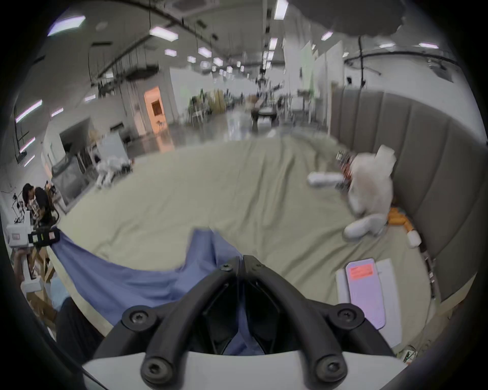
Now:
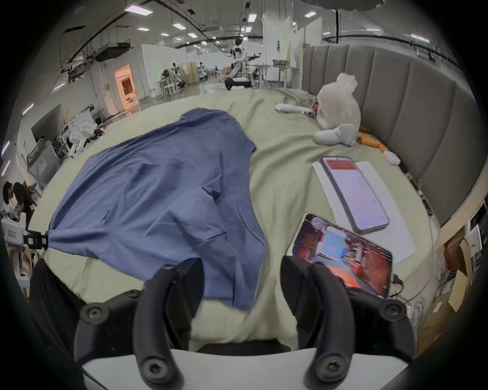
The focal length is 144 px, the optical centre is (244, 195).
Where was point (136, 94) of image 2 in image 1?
[165, 118]
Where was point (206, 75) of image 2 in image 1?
[232, 102]
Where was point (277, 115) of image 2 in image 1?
[309, 192]
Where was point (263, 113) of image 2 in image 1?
[295, 188]
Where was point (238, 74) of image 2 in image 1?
[263, 105]
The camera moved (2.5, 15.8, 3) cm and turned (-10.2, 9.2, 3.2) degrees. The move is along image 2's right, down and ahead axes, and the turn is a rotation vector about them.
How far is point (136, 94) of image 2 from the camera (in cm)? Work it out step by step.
In image 1: (165, 118)
Lens distortion: too large to triangulate
Depth by eye ≈ 427.8 cm
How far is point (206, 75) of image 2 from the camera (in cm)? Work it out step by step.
In image 1: (232, 102)
Lens distortion: too large to triangulate
Depth by eye ≈ 512.0 cm
